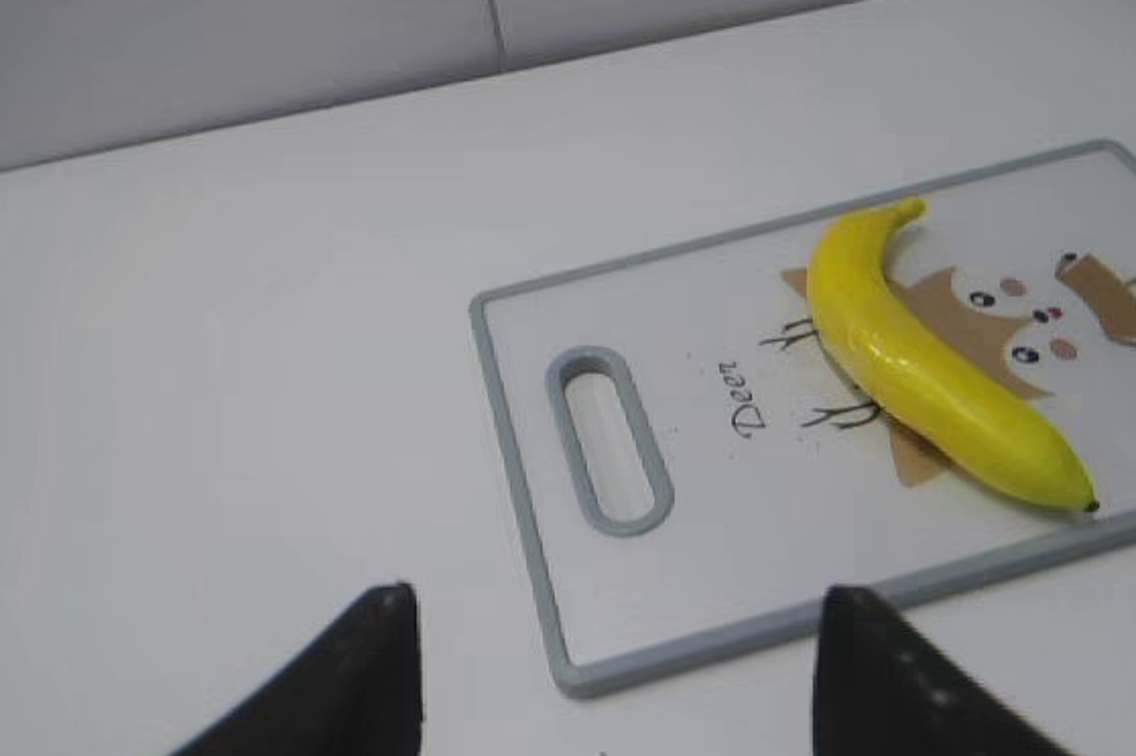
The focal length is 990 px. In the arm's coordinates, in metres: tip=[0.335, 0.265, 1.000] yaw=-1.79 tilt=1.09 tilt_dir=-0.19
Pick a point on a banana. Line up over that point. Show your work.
Banana: pixel (921, 381)
Where the gripper would land: below the picture
Offset right in the picture ≈ 0.119 m
Offset up in the picture ≈ 0.226 m
Picture right, in the arm's axes = (cos(yaw), sin(yaw)) = (cos(-1.79), sin(-1.79)) = (-0.217, -0.976)
Picture up, in the arm's axes = (-sin(yaw), cos(yaw)) = (0.976, -0.217)
Move = offset right × picture right + offset up × picture up = 0.119 × (-0.217, -0.976) + 0.226 × (0.976, -0.217) = (0.195, -0.165) m
New position = tip + move = (0.335, 0.265) + (0.195, -0.165) = (0.530, 0.100) m
Distance to move = √(0.195² + (-0.165)²) = 0.255 m
Already lined up (within 0.02 m)? 0.255 ≥ 0.02, so no
